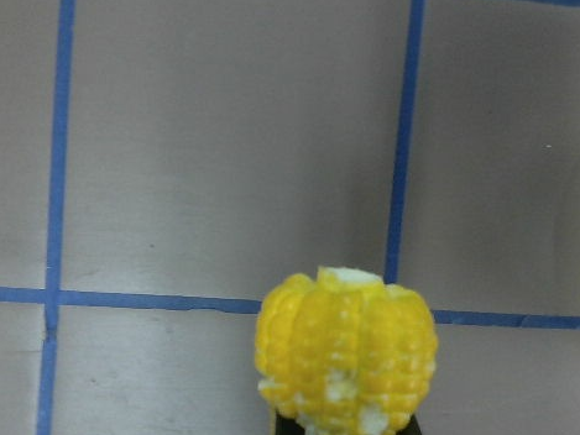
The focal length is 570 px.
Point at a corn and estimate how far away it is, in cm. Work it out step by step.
Location: (345, 340)
Edge pixels: (265, 398), (422, 398)
Size in pixels = 422 - 265 = 157 px
Real size ≈ 4.0 cm
Distance = focal length × real size / size in pixels = 570 × 4.0 / 157 = 14.5 cm
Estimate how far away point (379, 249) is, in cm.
41.9
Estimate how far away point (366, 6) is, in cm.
40.5
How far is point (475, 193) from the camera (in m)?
0.423
